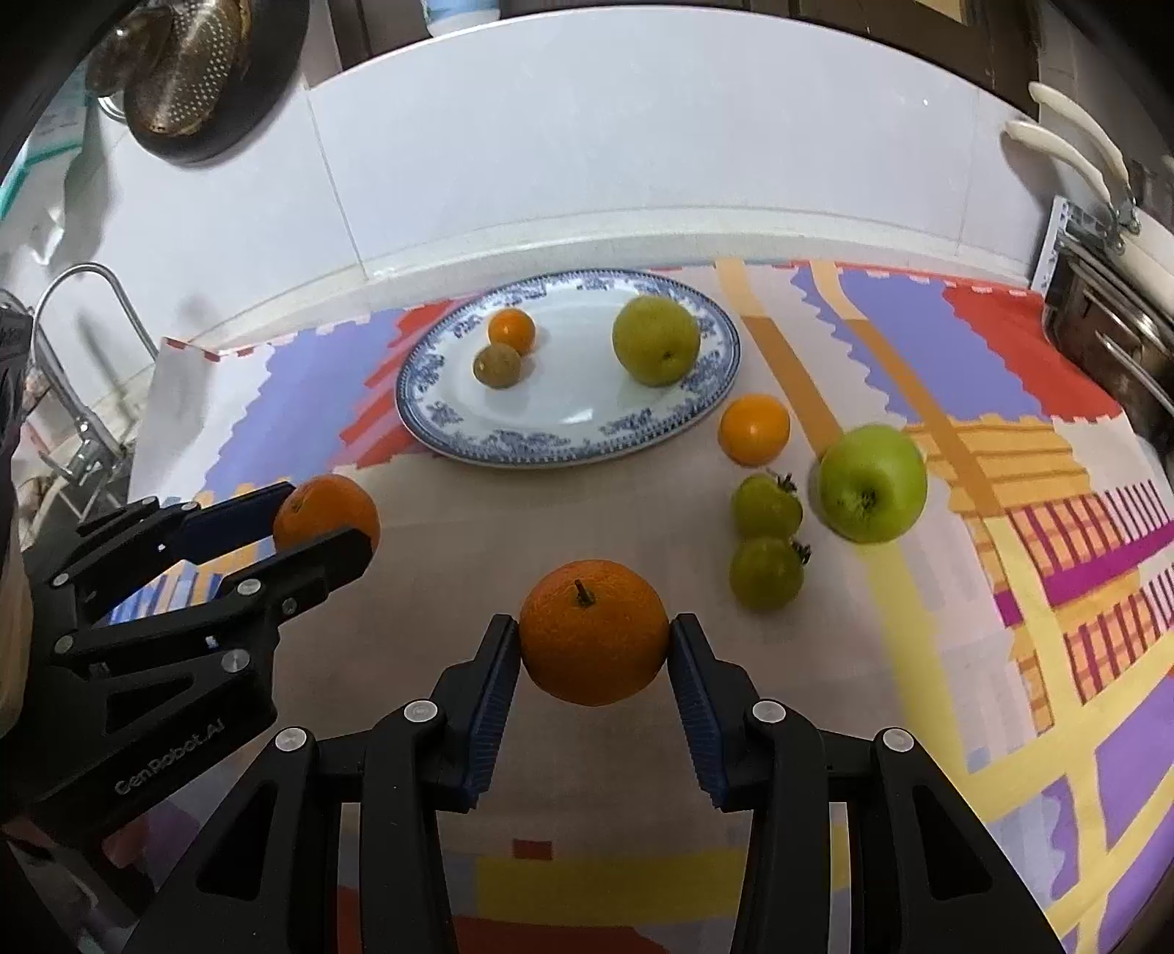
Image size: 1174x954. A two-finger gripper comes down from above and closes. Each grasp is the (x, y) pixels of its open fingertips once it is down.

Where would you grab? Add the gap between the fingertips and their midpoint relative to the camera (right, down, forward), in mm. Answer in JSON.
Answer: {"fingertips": [[797, 462], [930, 544]], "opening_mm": 71, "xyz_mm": [116, -1, 169]}

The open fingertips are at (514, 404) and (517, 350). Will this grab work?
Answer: No

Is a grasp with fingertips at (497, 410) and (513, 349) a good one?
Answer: No

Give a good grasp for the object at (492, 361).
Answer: [[453, 401], [544, 354]]

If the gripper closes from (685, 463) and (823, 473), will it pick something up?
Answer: No

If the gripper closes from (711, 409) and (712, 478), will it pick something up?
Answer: No

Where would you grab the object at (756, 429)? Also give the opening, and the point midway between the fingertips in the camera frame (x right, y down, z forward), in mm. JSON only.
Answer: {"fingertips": [[679, 459], [817, 433]], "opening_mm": 76, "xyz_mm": [77, -29, 208]}

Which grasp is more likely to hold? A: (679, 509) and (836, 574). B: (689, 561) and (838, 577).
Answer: B

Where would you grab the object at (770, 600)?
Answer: [[708, 581], [820, 591]]

